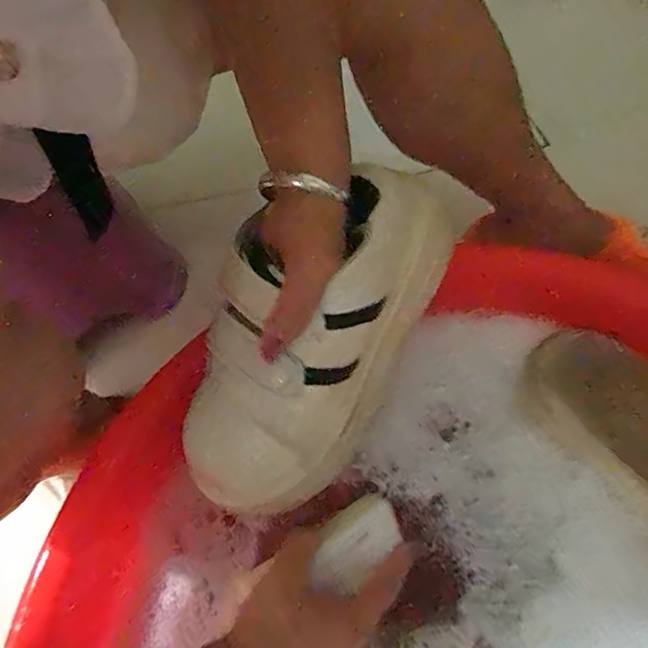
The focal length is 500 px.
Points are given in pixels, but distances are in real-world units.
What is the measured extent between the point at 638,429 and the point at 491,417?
0.098 m

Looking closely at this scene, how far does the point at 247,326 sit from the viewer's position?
291mm

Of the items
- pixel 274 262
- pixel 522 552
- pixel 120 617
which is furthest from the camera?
pixel 522 552

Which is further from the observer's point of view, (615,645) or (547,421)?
(547,421)

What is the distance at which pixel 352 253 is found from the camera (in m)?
0.273

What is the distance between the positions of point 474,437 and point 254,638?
205 millimetres

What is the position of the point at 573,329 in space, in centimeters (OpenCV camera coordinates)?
(19.7, 0.3, 41.2)

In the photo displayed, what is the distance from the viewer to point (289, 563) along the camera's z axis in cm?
34.4

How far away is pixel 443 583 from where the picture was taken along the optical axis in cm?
35.5

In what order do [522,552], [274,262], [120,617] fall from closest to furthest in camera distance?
[274,262] → [120,617] → [522,552]

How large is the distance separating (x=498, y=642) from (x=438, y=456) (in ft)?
0.379

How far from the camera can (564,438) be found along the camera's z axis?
1.274 feet

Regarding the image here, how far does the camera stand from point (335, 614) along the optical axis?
33.6 centimetres

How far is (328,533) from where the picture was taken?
1.176ft

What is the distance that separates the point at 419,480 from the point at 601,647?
0.137m

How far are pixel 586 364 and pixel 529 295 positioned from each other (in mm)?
66

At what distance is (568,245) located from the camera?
42.2 centimetres

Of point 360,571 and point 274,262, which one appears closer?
point 274,262

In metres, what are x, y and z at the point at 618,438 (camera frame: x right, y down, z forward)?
(0.210, 0.081, 0.380)

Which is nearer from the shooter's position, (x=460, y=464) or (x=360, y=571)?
(x=360, y=571)

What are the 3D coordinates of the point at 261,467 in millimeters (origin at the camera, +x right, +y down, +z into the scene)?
(-38, 84, 299)

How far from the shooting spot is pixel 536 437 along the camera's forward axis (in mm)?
393

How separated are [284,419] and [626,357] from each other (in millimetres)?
278
